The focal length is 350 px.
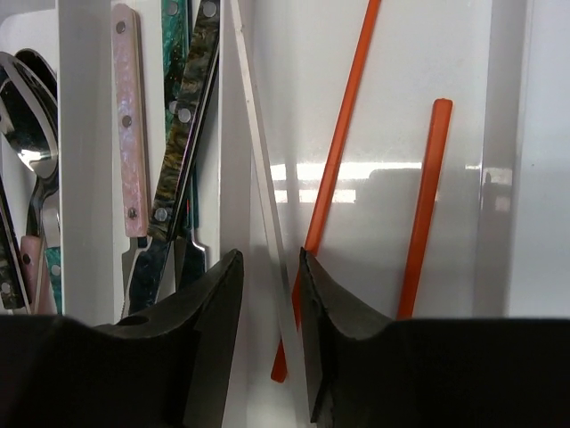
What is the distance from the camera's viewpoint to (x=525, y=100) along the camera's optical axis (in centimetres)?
13.3

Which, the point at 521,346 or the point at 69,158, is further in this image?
the point at 69,158

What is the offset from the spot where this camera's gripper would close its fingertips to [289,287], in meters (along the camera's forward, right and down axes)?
(0.011, 0.008, 0.015)

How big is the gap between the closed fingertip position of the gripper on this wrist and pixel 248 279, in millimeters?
24

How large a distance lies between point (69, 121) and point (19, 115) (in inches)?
1.25

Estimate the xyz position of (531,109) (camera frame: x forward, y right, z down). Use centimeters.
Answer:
(13.3, 9.5, -4.2)

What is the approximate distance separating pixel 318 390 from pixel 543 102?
135 millimetres

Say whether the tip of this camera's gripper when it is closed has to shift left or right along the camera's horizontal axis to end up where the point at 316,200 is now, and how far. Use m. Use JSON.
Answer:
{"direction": "right", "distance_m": 0.020}

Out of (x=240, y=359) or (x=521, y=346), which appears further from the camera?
(x=240, y=359)

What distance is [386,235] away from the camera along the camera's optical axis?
0.491ft

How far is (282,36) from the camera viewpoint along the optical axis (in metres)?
0.155

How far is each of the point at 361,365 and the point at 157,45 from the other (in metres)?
0.180

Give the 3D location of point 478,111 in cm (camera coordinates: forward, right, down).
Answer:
(13.7, 7.7, -4.3)

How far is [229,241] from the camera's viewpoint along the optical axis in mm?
148

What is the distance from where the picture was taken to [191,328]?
0.070m

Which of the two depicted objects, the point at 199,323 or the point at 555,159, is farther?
the point at 555,159

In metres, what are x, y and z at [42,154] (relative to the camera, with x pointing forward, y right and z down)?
(0.174, -0.123, -0.033)

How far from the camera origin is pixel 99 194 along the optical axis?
179mm

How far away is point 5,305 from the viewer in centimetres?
18.9

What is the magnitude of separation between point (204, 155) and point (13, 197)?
0.117 meters

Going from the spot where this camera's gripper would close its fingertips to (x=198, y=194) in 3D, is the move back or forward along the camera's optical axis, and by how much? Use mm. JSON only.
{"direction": "forward", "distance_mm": 23}

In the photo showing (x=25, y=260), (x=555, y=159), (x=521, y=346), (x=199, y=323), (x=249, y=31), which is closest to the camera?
(x=521, y=346)

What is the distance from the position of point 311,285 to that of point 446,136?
8.7 cm

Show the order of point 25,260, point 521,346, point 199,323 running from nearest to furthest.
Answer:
1. point 521,346
2. point 199,323
3. point 25,260

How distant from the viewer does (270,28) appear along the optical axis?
15.6cm

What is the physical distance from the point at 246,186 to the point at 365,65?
73 mm

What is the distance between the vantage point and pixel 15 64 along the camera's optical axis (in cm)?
16.3
